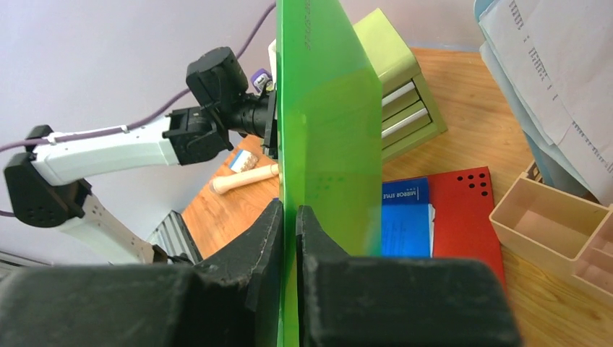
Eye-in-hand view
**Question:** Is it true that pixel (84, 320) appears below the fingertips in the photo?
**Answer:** Yes.

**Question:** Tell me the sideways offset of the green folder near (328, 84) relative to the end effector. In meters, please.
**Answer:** Best guess: 0.020 meters right.

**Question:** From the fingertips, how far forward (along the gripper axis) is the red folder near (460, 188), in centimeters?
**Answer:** The red folder near (460, 188) is 19.5 centimeters ahead.

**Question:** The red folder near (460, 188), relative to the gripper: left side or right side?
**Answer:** I'm going with right.

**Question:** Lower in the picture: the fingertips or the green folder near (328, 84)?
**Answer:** The fingertips are lower in the picture.

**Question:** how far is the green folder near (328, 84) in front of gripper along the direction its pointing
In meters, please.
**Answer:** 0.068 meters or so.

